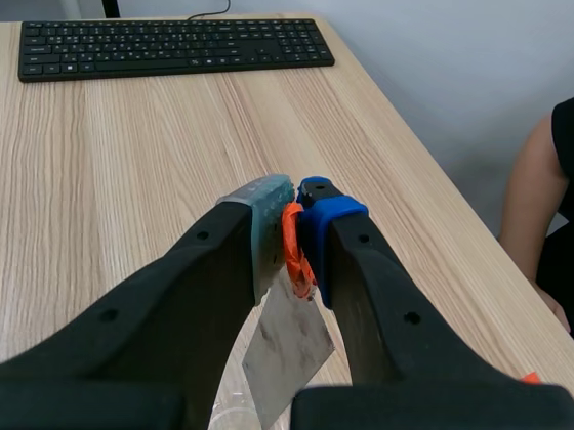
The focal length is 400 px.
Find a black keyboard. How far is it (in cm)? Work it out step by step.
Location: (104, 48)
Opposite edges: (20, 52), (323, 39)
Size in pixels = √((323 − 20)² + (52 − 39)²) = 303 px
True size ≈ 40.9 cm
Distance from the camera = focal length × true size / size in pixels = 400 × 40.9 / 303 = 54.0 cm
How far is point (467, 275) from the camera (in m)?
0.423
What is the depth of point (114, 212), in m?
0.390
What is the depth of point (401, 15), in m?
0.687
